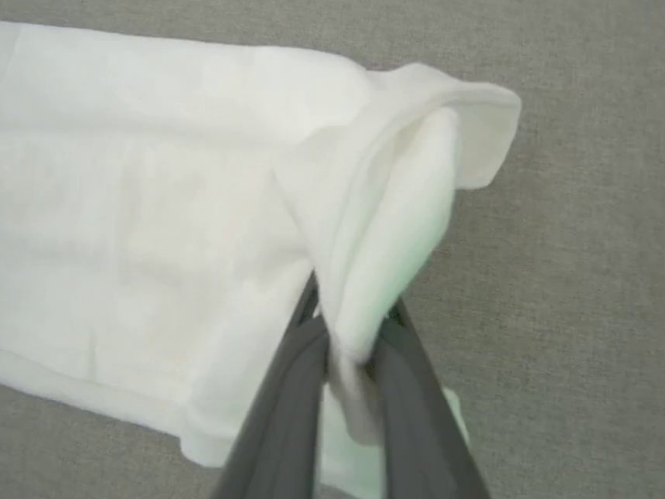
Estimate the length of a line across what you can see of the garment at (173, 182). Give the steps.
True size ≈ 19.1 cm
Edge pixels: (124, 419), (203, 42)
Size in pixels = √((203 − 124)² + (419 − 42)²) = 385 px
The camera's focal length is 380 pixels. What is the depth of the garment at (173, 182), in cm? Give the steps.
Distance = focal length × true size ÷ size in pixels = 380 × 19.1 ÷ 385 = 18.9 cm
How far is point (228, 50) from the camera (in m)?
0.203
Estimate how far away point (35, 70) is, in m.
0.209
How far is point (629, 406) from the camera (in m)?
0.151
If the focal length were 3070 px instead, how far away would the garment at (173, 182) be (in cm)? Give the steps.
Distance = focal length × true size ÷ size in pixels = 3070 × 19.1 ÷ 385 = 152.3 cm
